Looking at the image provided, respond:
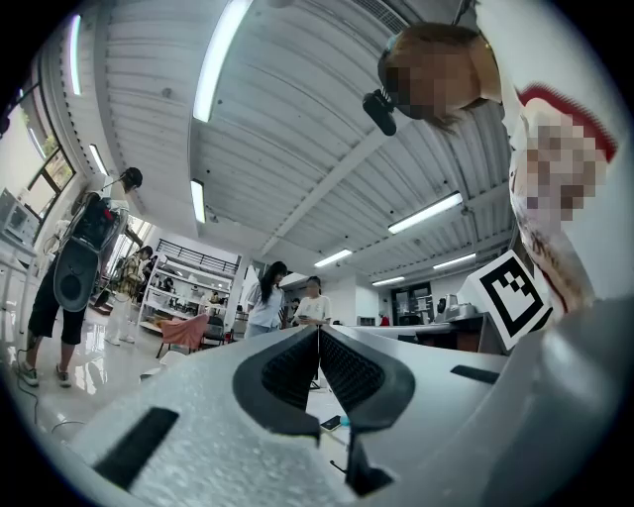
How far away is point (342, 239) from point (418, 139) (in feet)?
8.214

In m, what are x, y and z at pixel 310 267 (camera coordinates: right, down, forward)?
(-0.254, 0.528, 5.126)

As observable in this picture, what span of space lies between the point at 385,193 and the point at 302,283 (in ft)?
14.741

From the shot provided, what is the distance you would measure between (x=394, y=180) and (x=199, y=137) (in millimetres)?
2864

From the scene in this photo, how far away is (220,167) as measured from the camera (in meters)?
1.911

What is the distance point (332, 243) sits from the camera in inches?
146.27

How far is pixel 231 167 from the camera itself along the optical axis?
192.5 cm

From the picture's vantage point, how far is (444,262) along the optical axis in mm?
3521

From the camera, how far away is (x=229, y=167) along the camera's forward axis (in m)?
1.928

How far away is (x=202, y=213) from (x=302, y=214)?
1.883 meters

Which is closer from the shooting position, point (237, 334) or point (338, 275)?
point (237, 334)

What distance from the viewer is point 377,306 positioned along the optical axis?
5.463 meters

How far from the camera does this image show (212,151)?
163.5cm

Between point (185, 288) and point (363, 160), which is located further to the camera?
point (185, 288)

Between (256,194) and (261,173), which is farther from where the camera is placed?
(256,194)

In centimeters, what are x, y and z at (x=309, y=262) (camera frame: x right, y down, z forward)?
(-27.9, 34.4, 496.2)

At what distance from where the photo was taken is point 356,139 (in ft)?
4.958

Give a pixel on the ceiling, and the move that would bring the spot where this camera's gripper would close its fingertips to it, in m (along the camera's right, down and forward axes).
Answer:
(296, 130), offset (-0.258, -1.500, 1.354)
